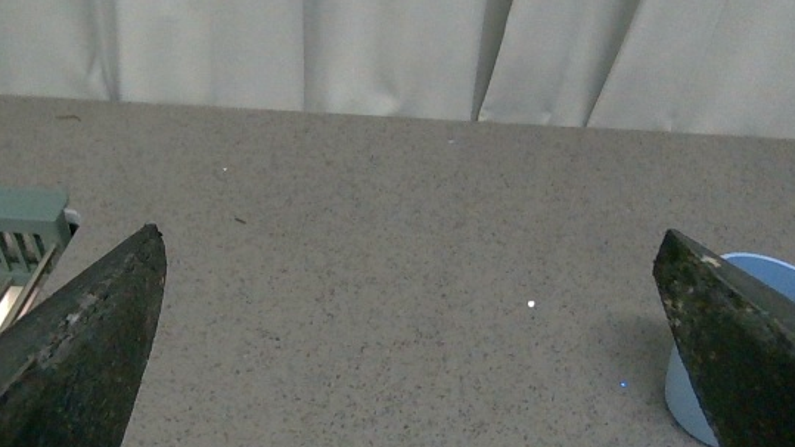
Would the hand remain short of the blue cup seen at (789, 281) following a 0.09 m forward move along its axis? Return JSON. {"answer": true}
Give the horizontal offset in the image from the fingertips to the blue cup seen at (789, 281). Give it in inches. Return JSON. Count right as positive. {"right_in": 10.0}
